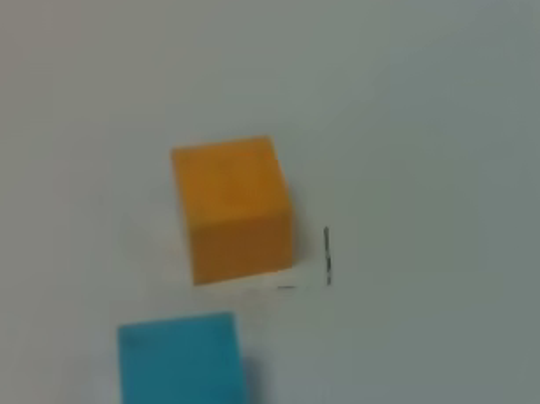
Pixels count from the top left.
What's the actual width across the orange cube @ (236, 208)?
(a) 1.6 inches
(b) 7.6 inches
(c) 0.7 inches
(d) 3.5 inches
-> (a)
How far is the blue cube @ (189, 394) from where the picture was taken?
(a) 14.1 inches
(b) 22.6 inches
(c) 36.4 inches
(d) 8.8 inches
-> (a)
